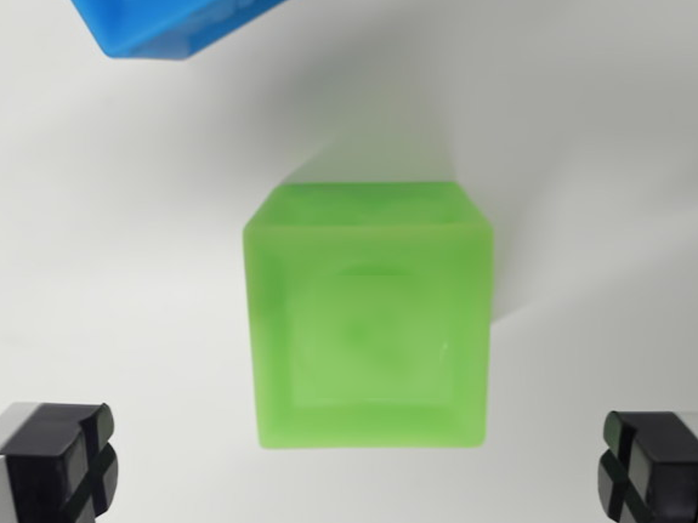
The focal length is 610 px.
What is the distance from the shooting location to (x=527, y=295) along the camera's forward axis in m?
0.19

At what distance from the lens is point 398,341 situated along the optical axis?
139 mm

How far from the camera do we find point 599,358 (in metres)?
0.19

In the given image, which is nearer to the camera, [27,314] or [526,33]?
[526,33]

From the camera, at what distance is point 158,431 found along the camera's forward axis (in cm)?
20.8

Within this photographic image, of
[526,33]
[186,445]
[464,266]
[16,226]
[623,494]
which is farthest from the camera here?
[186,445]

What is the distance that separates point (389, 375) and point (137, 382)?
10.0 centimetres

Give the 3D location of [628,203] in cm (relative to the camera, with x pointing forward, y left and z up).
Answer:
(17.9, -8.2, 1.7)

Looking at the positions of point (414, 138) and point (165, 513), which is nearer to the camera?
point (414, 138)

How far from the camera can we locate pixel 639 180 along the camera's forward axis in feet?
0.58

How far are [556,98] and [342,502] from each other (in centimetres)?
14.9

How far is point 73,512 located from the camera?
93 millimetres

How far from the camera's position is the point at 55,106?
0.584 feet

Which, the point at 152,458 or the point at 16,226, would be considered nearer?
the point at 16,226

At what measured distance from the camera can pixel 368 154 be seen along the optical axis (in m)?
0.18

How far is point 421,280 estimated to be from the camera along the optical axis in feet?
0.44

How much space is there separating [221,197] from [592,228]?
0.364ft

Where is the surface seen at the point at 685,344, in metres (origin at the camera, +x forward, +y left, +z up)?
(0.192, -0.106, -0.026)

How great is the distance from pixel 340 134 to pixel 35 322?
0.11 meters

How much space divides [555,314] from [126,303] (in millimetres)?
134

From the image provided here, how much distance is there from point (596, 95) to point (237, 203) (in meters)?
0.11

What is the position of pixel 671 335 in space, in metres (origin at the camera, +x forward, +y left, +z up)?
(0.191, -0.102, -0.023)

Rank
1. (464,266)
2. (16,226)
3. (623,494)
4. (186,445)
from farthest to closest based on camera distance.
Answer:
(186,445) > (16,226) > (464,266) > (623,494)
